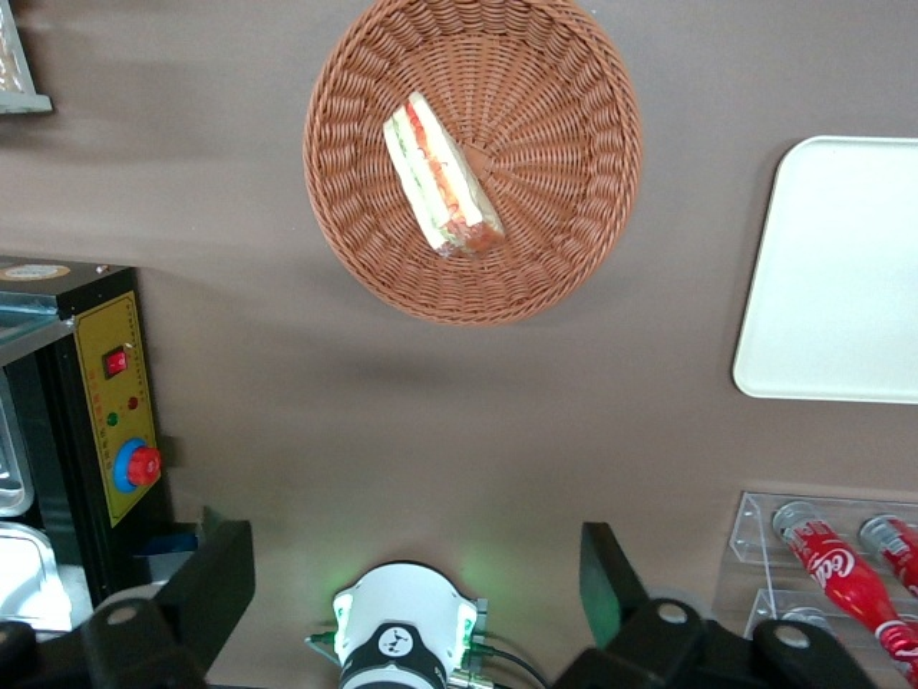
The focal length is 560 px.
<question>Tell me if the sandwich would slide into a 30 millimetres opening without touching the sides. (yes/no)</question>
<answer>no</answer>
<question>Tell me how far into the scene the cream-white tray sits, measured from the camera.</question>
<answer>560 millimetres</answer>
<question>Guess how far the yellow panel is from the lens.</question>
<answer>563 millimetres</answer>
